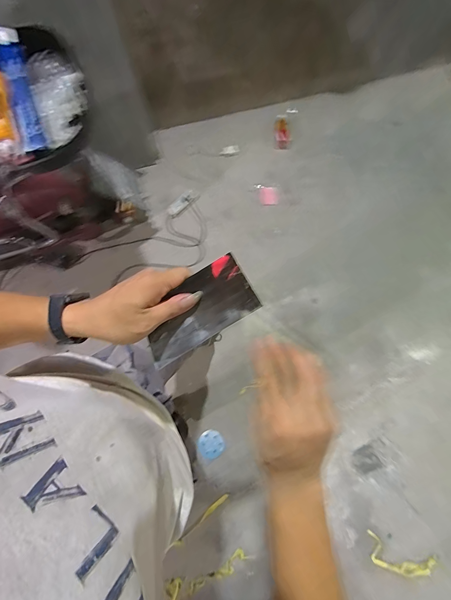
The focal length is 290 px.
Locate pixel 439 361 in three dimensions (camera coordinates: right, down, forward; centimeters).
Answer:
(102.2, 29.3, 137.8)

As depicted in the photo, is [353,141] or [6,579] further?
[353,141]

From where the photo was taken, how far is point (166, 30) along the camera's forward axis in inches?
46.11

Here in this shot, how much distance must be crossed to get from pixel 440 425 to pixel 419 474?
246 millimetres

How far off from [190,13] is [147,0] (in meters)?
0.18

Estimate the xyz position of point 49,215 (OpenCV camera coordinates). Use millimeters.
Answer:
(-624, -301, 1020)

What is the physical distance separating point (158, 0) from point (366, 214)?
128.0 centimetres

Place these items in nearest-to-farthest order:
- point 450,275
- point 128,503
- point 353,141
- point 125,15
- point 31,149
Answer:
point 128,503 → point 31,149 → point 125,15 → point 450,275 → point 353,141

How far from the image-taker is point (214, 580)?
1211 millimetres

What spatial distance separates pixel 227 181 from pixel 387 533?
5.954 feet

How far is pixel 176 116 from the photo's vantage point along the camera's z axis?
1.53m

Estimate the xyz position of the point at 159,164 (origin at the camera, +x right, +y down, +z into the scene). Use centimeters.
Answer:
(-35.5, -73.3, 155.0)

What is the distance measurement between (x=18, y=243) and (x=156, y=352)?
1027mm

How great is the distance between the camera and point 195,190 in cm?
153.3

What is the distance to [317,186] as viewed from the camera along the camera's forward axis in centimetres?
155.6

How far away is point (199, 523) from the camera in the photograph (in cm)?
124.8

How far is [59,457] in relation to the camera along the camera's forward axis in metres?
0.24

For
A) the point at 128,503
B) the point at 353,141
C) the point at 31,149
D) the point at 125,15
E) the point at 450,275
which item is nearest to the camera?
the point at 128,503

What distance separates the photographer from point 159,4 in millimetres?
1085

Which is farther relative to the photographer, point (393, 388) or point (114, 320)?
point (393, 388)

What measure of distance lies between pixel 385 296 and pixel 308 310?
378mm

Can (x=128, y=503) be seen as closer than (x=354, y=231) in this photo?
Yes

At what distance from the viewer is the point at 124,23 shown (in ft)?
3.51
